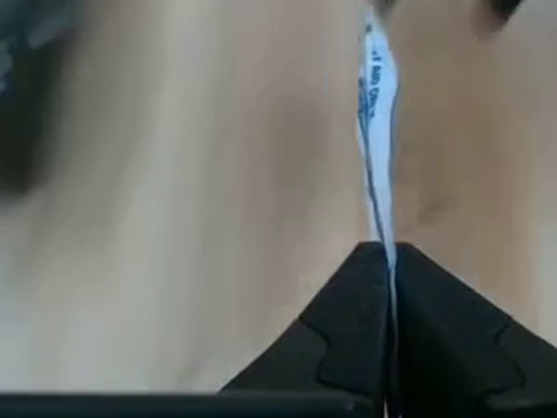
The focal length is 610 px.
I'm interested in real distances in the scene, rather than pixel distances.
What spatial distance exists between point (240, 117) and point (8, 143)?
0.191 feet

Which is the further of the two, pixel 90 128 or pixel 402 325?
pixel 90 128

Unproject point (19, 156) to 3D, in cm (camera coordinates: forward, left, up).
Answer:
(16.1, 6.6, 1.4)

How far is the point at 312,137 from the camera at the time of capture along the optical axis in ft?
0.527

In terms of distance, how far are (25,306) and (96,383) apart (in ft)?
0.096

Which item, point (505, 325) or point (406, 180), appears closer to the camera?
point (505, 325)

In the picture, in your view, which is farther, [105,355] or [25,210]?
[25,210]

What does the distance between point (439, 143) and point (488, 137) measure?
12 millimetres

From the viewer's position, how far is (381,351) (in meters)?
0.069

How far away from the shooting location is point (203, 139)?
0.550 ft

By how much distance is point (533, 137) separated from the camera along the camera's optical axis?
146mm

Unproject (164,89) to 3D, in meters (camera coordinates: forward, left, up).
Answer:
(0.178, 0.033, 0.035)

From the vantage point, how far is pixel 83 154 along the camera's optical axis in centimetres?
17.4

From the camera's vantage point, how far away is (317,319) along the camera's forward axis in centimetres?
7.5

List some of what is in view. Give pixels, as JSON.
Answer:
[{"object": "narrow white packet", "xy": [376, 126]}]

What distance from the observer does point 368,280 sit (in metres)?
0.088

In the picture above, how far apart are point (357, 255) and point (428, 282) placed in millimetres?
15

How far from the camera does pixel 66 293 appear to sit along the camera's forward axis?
15.8cm
